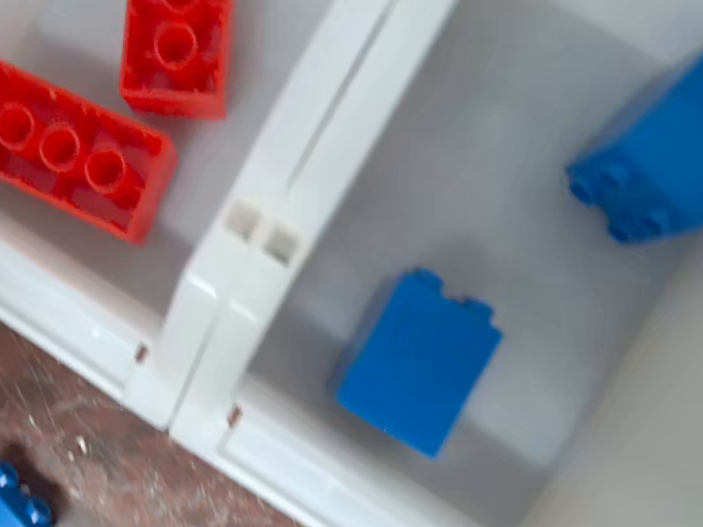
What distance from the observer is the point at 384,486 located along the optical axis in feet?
0.57

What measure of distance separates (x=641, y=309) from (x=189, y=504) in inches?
6.18

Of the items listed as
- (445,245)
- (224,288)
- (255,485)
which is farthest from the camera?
(445,245)

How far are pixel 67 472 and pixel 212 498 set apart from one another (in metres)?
0.05

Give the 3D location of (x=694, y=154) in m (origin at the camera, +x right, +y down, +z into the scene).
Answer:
(0.087, -0.025, 0.196)

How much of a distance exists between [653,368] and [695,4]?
92mm

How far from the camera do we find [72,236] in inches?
8.06

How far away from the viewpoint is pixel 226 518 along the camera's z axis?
0.20 meters

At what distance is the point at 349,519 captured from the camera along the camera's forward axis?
17.3 cm

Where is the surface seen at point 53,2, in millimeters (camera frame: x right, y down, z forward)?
(-103, -84, 210)

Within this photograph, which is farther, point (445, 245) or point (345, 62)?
point (445, 245)

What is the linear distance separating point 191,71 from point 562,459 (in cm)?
16.3

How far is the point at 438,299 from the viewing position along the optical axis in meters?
0.18

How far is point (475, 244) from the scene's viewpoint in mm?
220

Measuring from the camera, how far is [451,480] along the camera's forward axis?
0.696 feet

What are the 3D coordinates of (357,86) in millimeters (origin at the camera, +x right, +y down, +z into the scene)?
(0, -34, 142)

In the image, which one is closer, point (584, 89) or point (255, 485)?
point (255, 485)

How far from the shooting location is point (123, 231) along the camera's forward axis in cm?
18.4

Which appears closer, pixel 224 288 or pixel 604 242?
pixel 224 288

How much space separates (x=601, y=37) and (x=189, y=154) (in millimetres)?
134

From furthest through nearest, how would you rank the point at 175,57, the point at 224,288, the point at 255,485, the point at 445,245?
the point at 445,245 → the point at 175,57 → the point at 255,485 → the point at 224,288

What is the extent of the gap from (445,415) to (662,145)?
0.288ft

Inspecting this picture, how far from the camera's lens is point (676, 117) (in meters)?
0.20
